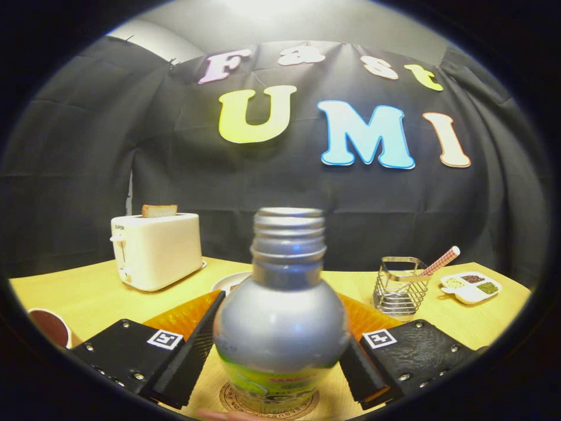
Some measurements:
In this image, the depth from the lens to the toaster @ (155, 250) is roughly 30.1 centimeters.
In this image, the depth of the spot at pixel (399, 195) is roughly 52.9 centimeters.
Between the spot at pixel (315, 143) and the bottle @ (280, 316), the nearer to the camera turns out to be the bottle @ (280, 316).
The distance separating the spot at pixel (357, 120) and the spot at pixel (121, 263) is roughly 81.4 centimeters.
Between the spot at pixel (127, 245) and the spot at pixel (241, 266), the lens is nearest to the spot at pixel (127, 245).
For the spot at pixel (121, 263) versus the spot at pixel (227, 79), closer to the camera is the spot at pixel (121, 263).
